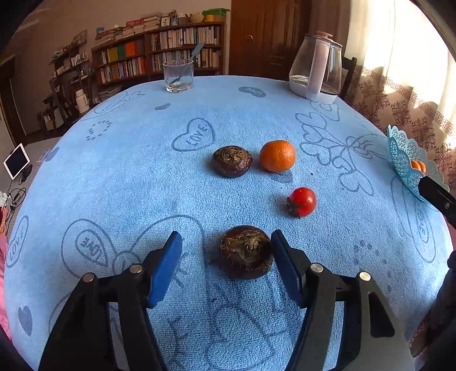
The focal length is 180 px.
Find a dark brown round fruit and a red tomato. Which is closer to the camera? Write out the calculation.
Dark brown round fruit: at (246, 251), depth ≈ 10.9 cm
Red tomato: at (303, 201), depth ≈ 14.2 cm
Depths: 10.9 < 14.2
Closer to the camera: dark brown round fruit
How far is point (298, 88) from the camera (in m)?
0.383
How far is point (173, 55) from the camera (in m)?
1.403
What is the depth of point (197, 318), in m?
0.093
